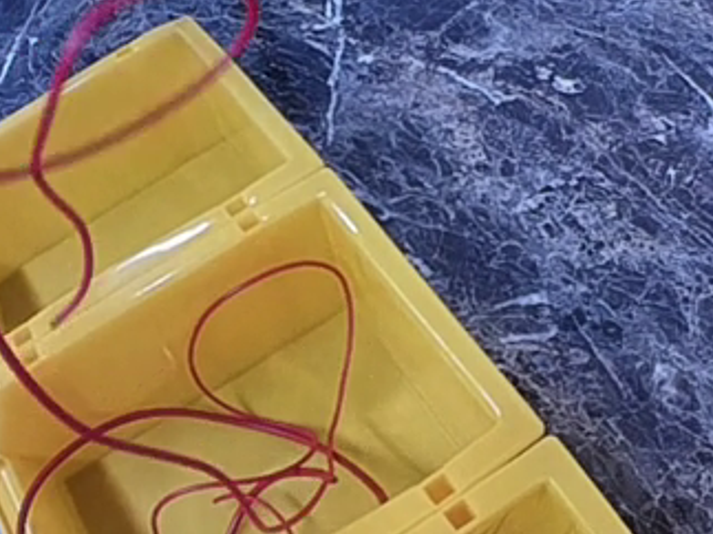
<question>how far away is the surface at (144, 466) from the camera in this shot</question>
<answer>About 29.3 cm</answer>
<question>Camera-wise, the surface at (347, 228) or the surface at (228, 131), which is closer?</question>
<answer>The surface at (347, 228)</answer>
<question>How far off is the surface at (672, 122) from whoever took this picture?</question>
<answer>About 35.2 cm</answer>
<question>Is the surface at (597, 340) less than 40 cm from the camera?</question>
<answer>Yes</answer>
